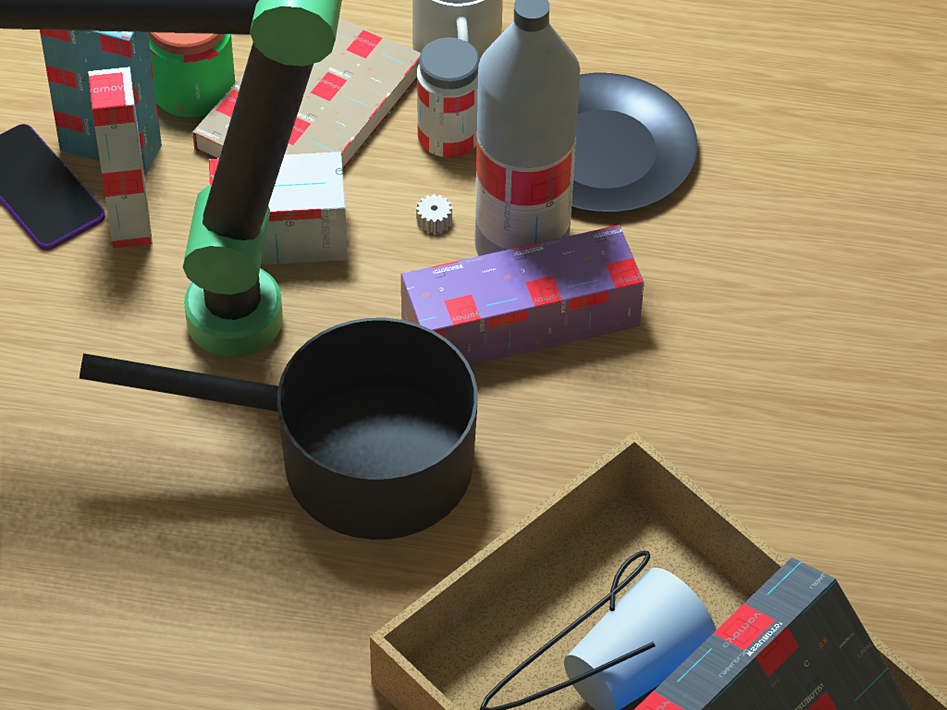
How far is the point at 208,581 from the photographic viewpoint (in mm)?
2238

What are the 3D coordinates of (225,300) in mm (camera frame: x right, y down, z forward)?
(-220, -48, 2342)

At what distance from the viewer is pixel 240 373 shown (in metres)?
2.371

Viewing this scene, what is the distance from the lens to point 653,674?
6.964 ft

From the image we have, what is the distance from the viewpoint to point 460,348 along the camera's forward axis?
2354 mm

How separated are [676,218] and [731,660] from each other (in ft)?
2.065

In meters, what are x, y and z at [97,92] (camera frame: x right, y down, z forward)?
(-0.329, -0.229, 2.314)

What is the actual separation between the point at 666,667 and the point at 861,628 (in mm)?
190

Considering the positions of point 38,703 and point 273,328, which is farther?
point 273,328

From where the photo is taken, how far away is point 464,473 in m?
2.266

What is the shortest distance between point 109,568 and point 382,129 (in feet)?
1.797

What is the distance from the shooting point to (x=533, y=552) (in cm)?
223.0

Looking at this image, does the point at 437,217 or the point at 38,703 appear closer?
the point at 38,703

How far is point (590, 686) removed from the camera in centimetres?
213.0

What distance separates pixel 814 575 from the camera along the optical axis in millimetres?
1994

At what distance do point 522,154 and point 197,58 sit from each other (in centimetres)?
36.9

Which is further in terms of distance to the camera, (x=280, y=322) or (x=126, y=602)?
(x=280, y=322)
